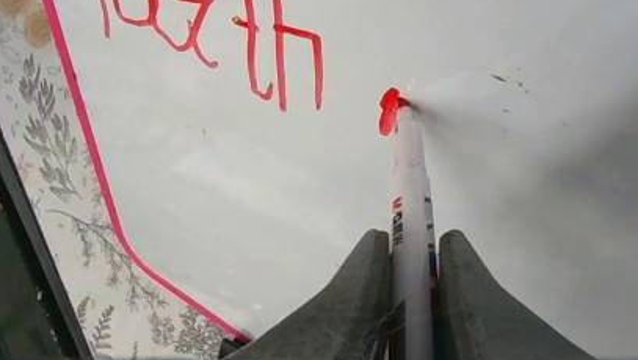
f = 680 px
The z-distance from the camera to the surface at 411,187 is 15.6 cm.
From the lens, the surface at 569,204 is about 18.2 cm away.
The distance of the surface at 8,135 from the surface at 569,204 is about 43.0 cm.
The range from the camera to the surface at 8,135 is 50.4 cm.
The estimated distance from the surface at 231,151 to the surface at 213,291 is 11.9 cm.
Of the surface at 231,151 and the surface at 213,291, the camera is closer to the surface at 231,151.
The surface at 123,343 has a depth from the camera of 44.7 cm.
